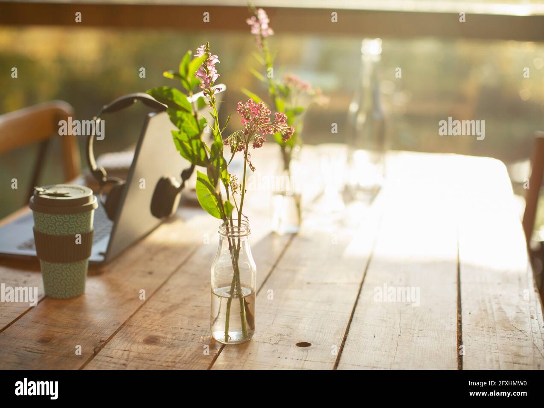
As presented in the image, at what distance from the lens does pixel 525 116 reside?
13.7 ft

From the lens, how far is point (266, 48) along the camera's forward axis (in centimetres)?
122

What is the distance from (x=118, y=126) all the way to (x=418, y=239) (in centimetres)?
340

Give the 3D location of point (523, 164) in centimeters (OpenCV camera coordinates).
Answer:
(149, -23, 351)

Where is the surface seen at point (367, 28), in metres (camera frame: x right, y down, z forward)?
(0.31, -0.56, 1.90)

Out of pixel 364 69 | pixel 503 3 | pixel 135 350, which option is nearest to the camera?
pixel 135 350

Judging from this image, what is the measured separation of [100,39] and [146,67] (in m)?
0.38

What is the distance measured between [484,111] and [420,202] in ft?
9.85

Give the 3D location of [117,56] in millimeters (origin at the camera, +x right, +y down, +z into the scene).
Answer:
(-1174, -1117, 4490)

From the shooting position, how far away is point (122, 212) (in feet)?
3.71

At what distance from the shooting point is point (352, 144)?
171 centimetres

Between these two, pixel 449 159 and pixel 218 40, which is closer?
pixel 449 159

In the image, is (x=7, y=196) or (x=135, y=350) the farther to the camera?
(x=7, y=196)

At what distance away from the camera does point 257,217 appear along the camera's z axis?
1449 mm

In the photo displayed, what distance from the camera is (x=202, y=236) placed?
1.31 meters

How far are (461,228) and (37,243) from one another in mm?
944

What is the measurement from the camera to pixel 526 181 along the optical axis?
194 centimetres

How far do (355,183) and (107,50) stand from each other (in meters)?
3.32

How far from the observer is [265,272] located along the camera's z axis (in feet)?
3.69

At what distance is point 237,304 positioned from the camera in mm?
848

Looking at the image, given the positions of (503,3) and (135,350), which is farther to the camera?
(503,3)

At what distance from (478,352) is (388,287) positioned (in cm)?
25

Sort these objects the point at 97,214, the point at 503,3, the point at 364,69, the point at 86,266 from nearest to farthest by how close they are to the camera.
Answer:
the point at 86,266 → the point at 97,214 → the point at 364,69 → the point at 503,3
